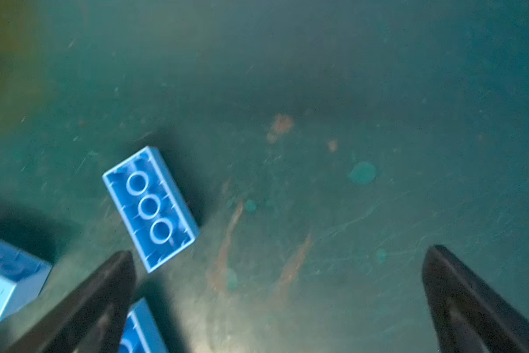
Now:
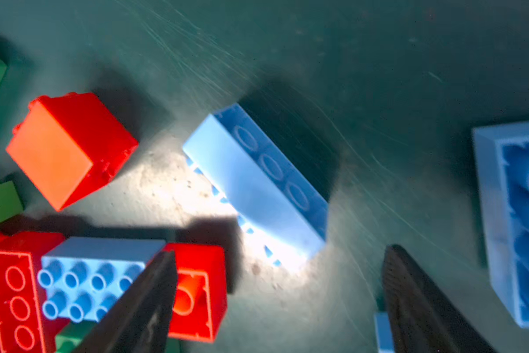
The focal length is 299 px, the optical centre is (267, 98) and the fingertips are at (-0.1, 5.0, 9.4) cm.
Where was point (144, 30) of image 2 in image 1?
out of view
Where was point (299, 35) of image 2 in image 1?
[6, 163]
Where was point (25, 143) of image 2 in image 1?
out of view
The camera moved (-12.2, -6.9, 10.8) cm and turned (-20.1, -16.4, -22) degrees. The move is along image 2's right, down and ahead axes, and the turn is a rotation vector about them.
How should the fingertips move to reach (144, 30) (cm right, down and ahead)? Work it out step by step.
Match in image 1: out of view, so can't triangulate
Depth by eye ≈ 15.2 cm
Right of the camera ≈ -6.3 cm
Down from the camera ≈ -3.2 cm
From the fingertips = (right, down, depth) - fingertips = (-6.3, -3.2, 15.2) - (-0.1, 5.0, 9.4) = (-6.2, -8.2, 5.8) cm
Would the fingertips close on that exact spot? no
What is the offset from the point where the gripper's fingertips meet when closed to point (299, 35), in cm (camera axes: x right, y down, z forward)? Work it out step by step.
Match in image 1: (6, 163)
Lens distortion: small
Without the rotation = (6, 163) rotated by (20.1, 16.4, 22) degrees = (136, -17)
Disparity in x = 136 - 299 = -163 px
Pixels from centre = 136 - 267 = -131 px
Depth = (focal length × move right - pixels from centre × move ahead) / disparity = (299 × (-12.2) - (-131) × 10.8) / (-163) = (-3647.8 - (-1414.8)) / (-163) = -2233 / (-163) = 13.7 cm
Right of the camera ≈ 1.5 cm
Down from the camera ≈ -2.7 cm
From the fingertips = (right, down, depth) - fingertips = (1.5, -2.7, 13.7) - (-0.1, 5.0, 9.4) = (1.6, -7.7, 4.3) cm
Would the fingertips close on that exact spot? no
